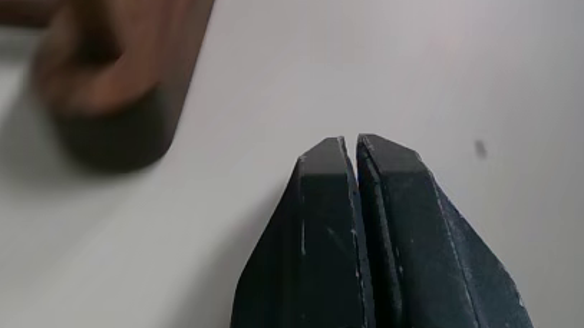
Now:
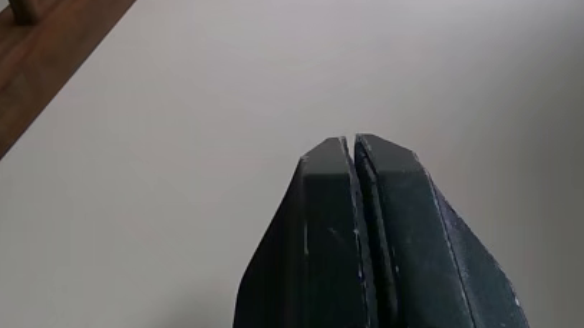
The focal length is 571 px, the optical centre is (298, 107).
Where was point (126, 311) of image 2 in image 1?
[164, 181]
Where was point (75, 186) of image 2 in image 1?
hidden
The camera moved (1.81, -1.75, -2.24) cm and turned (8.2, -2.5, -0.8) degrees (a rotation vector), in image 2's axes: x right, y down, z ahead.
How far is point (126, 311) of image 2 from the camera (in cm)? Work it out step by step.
In image 1: (164, 181)
Lens distortion: small
With the camera's turn undone = (164, 181) rotated by (-8.2, 2.5, 0.8) degrees = (185, 263)
Parallax in x = 185 − 126 = 59 px
Pixels from centre = 185 − 298 = -113 px
Depth = (focal length × move right − pixels from centre × move ahead) / parallax = (571 × 1.81 − (-113) × (-2.24)) / 59 = (1033.51 − 253.12) / 59 = 780.39 / 59 = 13.2 cm
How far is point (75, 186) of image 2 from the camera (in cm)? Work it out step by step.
In image 1: hidden, so can't triangulate
Depth ≈ 15.8 cm
